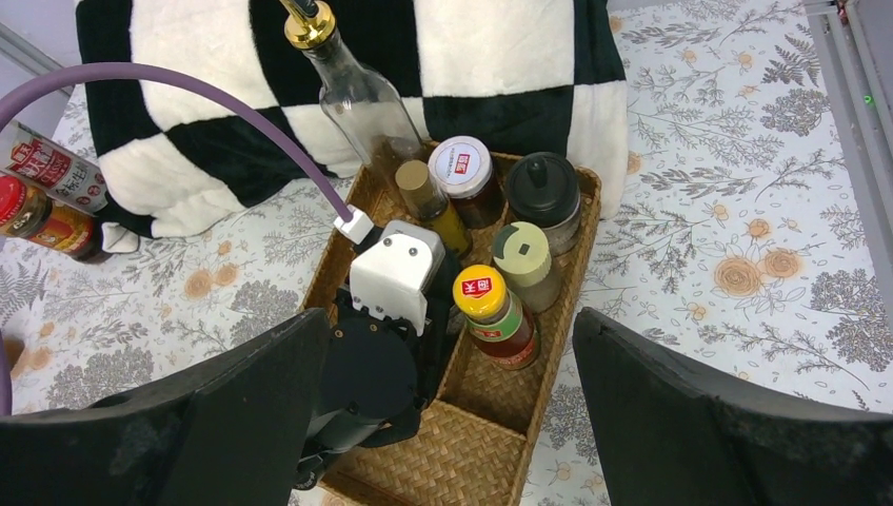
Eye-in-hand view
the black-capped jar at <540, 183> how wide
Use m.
Around 0.056 metres.
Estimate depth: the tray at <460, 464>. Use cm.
Around 42.7 centimetres.
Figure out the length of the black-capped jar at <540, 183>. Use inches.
Around 3.2 inches.
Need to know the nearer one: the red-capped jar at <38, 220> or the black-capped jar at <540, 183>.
The black-capped jar.
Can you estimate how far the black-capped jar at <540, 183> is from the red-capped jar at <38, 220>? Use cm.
Around 58.3 centimetres.
